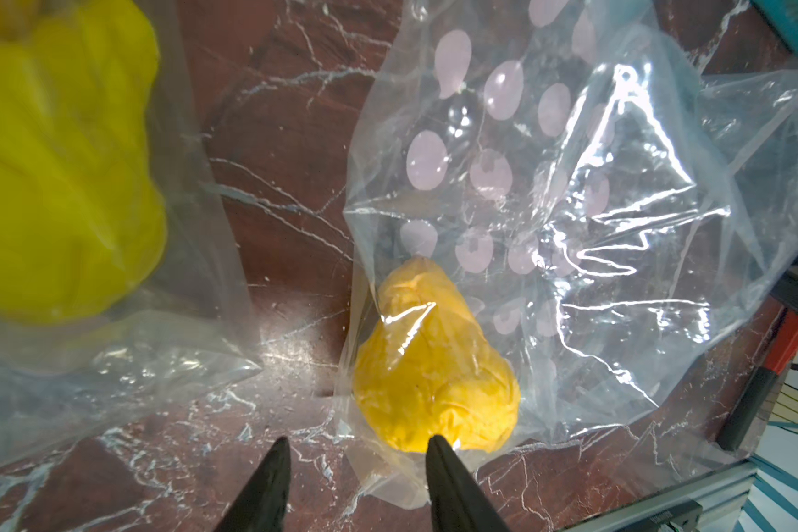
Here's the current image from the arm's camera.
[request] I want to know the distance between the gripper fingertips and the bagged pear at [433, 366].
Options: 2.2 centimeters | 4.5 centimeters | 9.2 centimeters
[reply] 4.5 centimeters
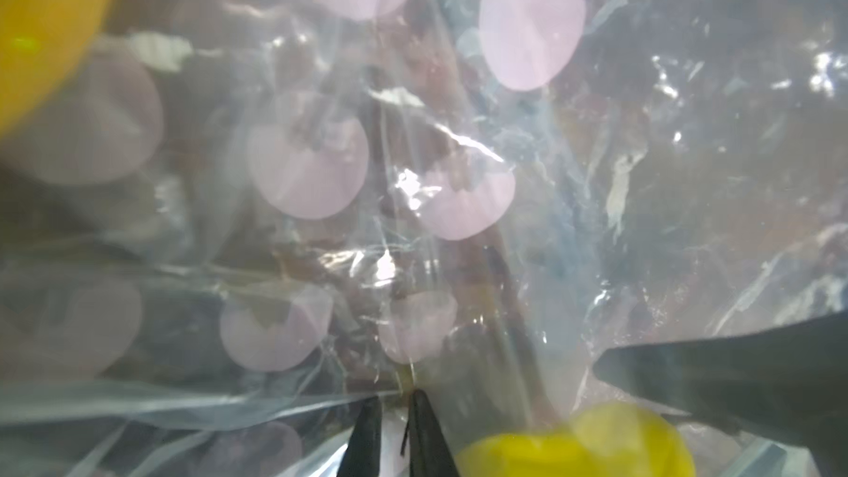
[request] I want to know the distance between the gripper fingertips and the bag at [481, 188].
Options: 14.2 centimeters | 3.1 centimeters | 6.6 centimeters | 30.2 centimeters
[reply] 6.6 centimeters
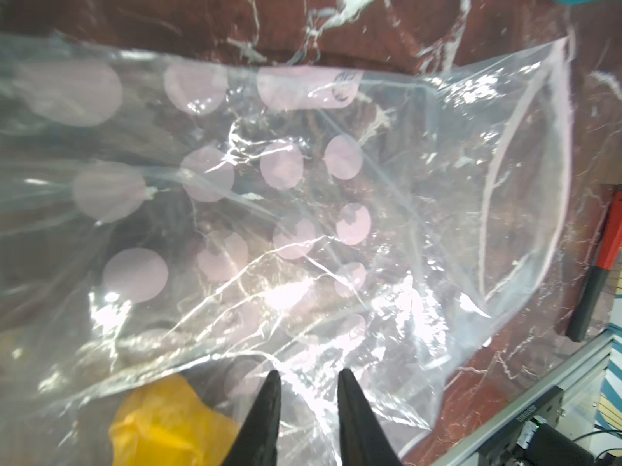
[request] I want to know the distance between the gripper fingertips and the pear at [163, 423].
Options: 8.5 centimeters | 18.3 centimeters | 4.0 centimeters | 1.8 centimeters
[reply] 8.5 centimeters
